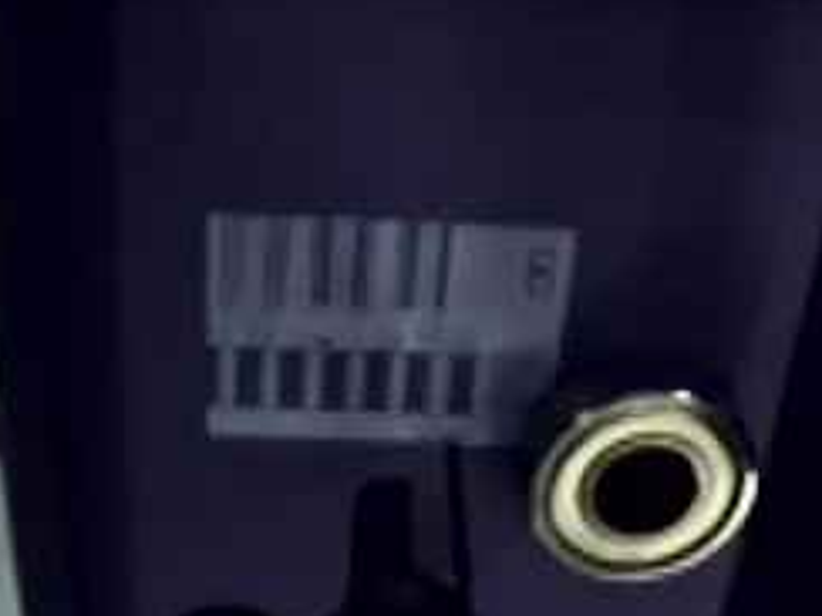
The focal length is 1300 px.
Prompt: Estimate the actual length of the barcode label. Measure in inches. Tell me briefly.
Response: Roughly 2.0 inches.

